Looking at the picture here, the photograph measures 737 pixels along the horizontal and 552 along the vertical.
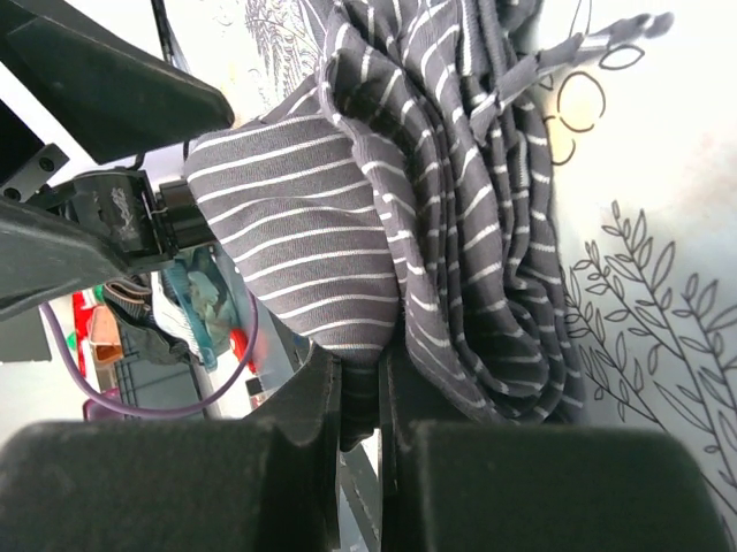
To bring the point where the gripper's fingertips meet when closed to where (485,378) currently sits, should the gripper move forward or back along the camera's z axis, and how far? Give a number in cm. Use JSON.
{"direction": "back", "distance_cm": 5.1}

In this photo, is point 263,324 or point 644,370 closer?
point 644,370

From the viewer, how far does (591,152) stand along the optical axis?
0.07 m

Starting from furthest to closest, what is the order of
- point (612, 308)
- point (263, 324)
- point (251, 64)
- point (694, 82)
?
point (263, 324), point (251, 64), point (612, 308), point (694, 82)

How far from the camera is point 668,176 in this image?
65 mm

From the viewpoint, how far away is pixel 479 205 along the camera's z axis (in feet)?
0.30

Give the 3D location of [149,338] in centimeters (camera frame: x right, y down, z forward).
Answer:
(-39.7, 10.4, 81.2)

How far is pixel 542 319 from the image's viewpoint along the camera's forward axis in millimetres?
96

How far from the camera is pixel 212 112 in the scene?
0.517ft

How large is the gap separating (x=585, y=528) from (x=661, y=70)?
2.40 inches

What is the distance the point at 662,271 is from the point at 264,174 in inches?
3.46

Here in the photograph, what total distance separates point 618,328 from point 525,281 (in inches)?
0.85

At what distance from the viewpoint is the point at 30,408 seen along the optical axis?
6.570ft

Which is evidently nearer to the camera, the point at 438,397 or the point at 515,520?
the point at 515,520

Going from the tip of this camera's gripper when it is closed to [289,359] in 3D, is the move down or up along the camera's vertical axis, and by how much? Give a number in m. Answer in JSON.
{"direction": "down", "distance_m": 0.053}

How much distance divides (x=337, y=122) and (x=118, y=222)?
12.42 inches

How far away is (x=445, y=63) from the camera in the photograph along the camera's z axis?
88 mm

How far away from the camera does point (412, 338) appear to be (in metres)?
0.10

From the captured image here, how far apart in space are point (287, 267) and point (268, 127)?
3.5 cm

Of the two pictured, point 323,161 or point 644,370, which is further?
point 323,161

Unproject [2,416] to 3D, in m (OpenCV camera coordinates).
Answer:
(-1.608, 0.597, 1.965)

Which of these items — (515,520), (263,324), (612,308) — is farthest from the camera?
(263,324)

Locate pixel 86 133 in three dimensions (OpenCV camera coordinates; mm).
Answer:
(-110, -58, 175)

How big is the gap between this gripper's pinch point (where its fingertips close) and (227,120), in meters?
0.09

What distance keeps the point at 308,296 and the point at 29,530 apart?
0.09 m

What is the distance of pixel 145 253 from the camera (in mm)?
368

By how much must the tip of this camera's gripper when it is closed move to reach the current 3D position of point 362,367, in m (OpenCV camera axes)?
(0.000, 0.002, -0.037)
